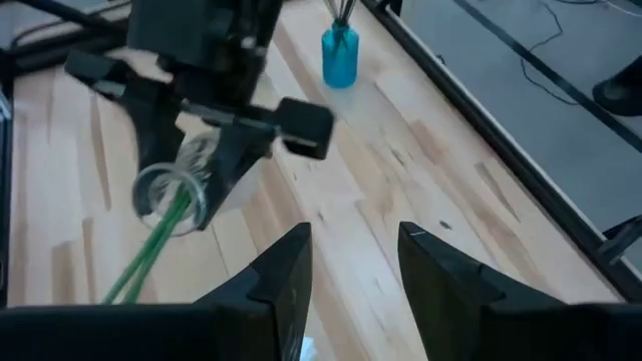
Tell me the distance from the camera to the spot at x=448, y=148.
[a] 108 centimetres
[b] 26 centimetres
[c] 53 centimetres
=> c
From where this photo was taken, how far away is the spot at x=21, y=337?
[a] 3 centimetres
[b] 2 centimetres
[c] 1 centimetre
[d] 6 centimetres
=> a
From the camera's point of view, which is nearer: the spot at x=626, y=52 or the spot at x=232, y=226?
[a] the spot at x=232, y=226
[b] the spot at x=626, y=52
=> a
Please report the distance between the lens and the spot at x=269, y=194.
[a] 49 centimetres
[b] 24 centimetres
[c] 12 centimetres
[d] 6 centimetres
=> a
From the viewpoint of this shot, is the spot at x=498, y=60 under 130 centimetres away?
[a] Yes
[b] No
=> b
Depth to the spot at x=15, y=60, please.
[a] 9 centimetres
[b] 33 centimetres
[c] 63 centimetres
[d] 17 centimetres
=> c
